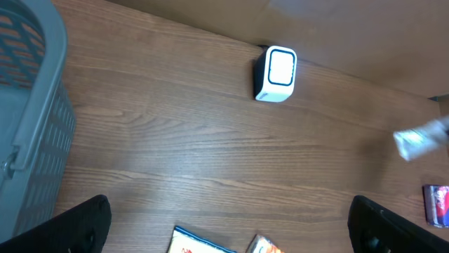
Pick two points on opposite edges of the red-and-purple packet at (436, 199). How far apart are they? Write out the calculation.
Real size ≈ 13.3 cm
Opposite edges: (436, 185), (436, 226)
Size in pixels = 226 - 185 = 41 px
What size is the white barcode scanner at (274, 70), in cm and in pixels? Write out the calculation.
Real size ≈ 13.6 cm
Opposite edges: (271, 101), (277, 47)
Size in pixels = sqrt((277 - 271)^2 + (101 - 47)^2) = 54 px
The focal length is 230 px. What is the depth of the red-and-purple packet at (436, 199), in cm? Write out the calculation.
Distance = focal length * real size / size in pixels = 230 * 13.3 / 41 = 74.6 cm
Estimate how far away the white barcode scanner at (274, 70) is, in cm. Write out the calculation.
Distance = focal length * real size / size in pixels = 230 * 13.6 / 54 = 57.9 cm
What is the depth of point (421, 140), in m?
0.532
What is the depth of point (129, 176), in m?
0.459
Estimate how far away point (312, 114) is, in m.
0.672
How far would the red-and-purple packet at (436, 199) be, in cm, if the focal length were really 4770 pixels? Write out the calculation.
Distance = focal length * real size / size in pixels = 4770 * 13.3 / 41 = 1547.3 cm
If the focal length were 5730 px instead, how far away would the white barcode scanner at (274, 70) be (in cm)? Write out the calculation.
Distance = focal length * real size / size in pixels = 5730 * 13.6 / 54 = 1443.1 cm
